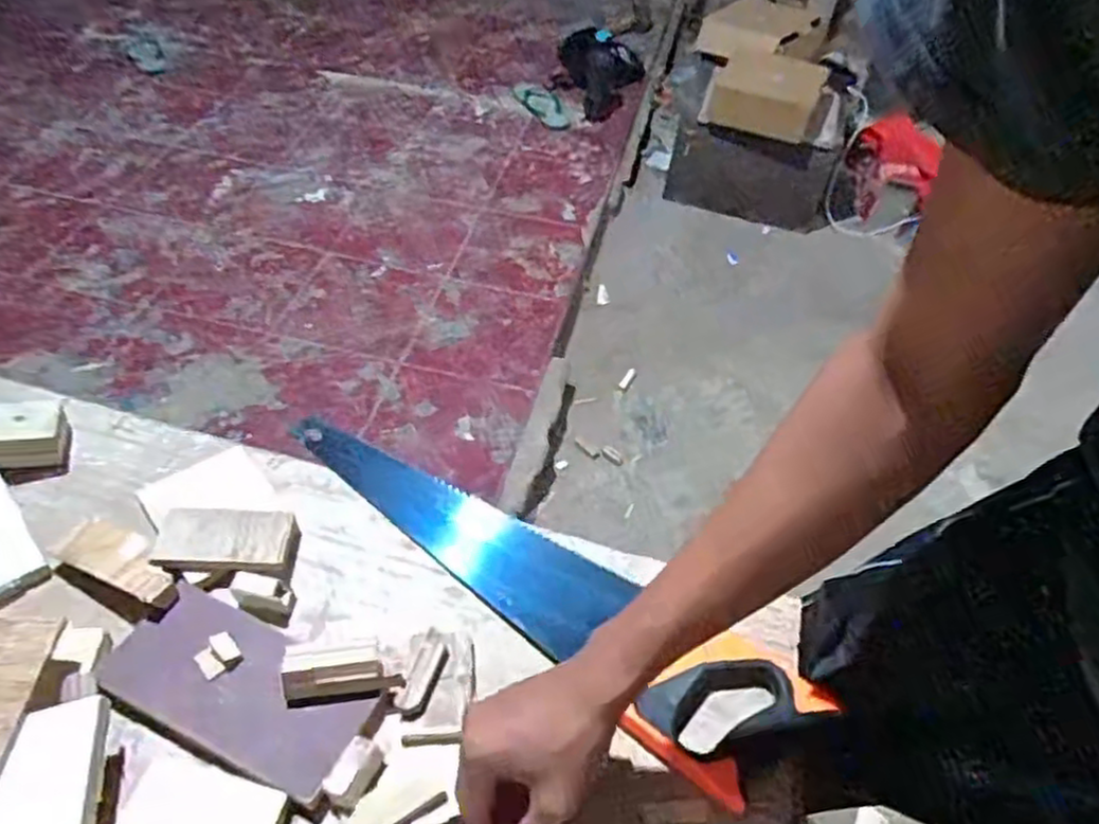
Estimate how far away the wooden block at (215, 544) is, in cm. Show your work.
Opposite edges: (156, 535), (298, 547)
Real span: about 11.7 cm
Span in the image = sqrt((298 - 156)^2 + (547 - 535)^2) = 143 px
Focal length: about 750 px
Distance from the camera = focal length * real span / span in the image = 750 * 11.7 / 143 = 61.4 cm
